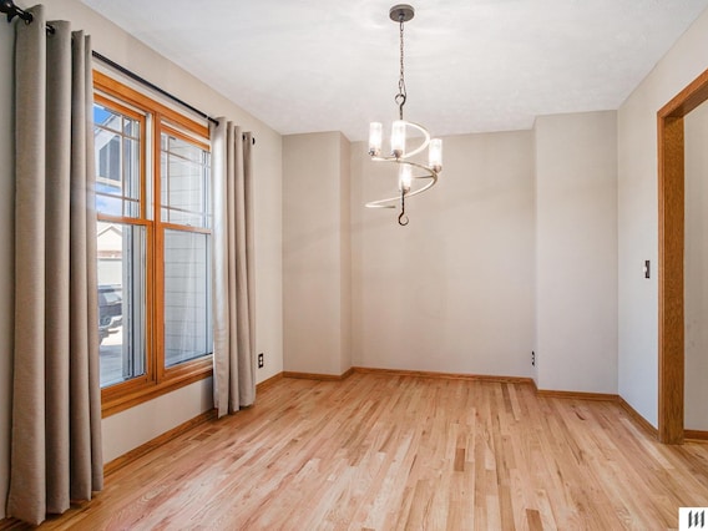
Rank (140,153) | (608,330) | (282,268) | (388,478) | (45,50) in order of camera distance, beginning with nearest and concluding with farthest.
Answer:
(45,50) → (388,478) → (140,153) → (608,330) → (282,268)

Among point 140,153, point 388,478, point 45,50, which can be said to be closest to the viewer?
point 45,50

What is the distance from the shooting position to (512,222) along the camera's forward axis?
14.9ft

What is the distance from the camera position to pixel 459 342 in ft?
15.4

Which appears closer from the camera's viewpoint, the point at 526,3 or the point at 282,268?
the point at 526,3

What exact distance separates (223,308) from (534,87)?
3.22 meters

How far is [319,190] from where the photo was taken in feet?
15.6

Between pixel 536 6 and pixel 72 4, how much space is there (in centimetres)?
266

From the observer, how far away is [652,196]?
3102 millimetres

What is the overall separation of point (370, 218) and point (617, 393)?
3.16 meters

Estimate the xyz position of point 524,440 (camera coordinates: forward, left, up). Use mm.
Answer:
(3023, -1271, -1306)

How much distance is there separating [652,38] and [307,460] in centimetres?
363

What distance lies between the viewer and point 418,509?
2191 mm

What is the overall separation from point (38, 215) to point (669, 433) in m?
4.20

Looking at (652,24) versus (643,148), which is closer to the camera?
(652,24)

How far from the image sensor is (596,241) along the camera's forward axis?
12.9 ft

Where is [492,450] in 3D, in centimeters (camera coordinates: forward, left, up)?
(286, -98, -130)

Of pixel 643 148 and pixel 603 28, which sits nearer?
pixel 603 28

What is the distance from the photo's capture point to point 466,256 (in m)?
4.68

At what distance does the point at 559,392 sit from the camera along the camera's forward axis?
4030 mm

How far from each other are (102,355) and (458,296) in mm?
3448

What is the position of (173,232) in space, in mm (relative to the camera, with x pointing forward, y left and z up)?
(3352, 1433, 264)

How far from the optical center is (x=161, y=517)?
7.13 ft
